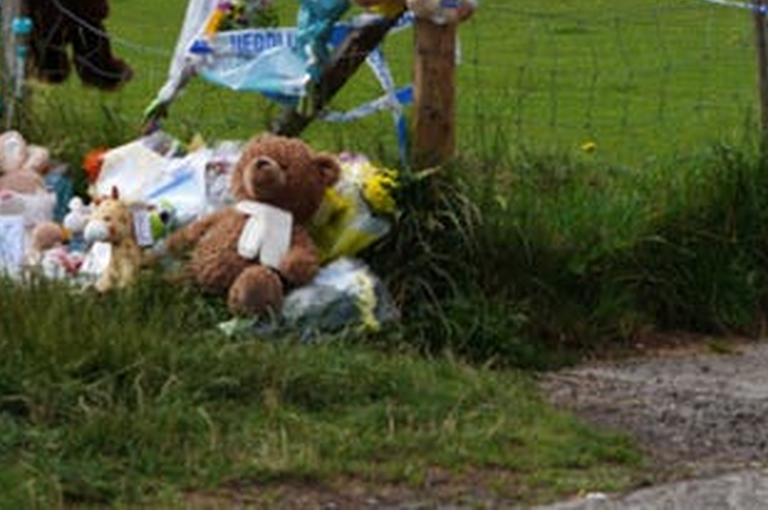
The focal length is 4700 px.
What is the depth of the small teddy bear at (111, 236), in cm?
1500.6
